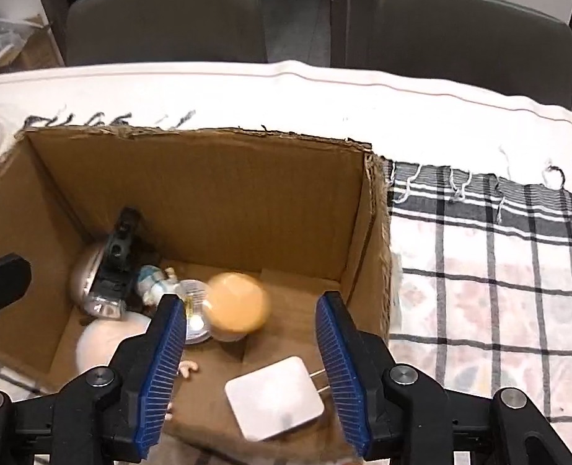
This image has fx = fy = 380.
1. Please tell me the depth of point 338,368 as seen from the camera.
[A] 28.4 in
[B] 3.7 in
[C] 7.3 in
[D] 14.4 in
[B] 3.7 in
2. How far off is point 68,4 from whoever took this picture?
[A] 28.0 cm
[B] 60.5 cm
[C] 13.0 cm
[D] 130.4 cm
[D] 130.4 cm
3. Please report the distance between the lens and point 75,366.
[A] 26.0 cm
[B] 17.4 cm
[A] 26.0 cm
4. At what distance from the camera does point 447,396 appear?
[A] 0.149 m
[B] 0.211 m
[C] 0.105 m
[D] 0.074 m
[D] 0.074 m
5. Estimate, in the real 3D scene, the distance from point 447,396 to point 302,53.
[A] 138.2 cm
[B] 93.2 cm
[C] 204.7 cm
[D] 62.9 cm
[C] 204.7 cm
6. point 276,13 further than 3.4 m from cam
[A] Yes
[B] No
[B] No
